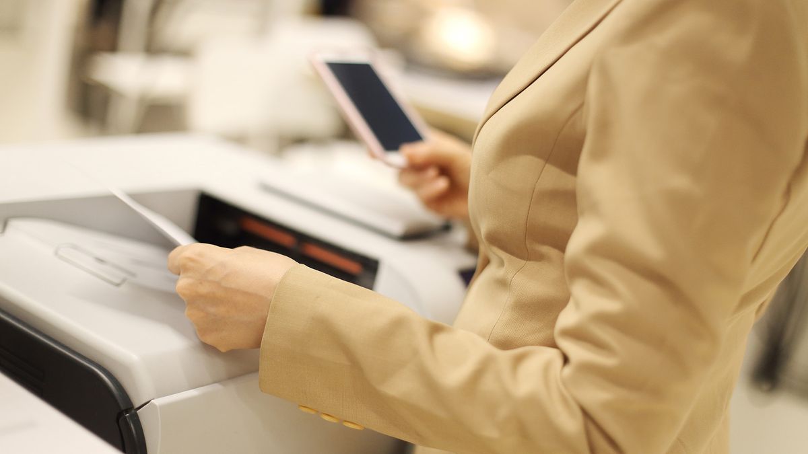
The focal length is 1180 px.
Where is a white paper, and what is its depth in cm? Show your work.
Location: (156, 220)
Opposite edges: (108, 187), (192, 243)
Apparent size = √((192 - 108)² + (243 - 187)²) = 101 px
Physical size ≈ 9.1 cm
Depth = focal length × physical size / apparent size = 1180 × 9.1 / 101 = 106.3 cm
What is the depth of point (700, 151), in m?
0.87
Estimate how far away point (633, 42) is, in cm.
89.1
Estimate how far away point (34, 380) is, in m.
1.07
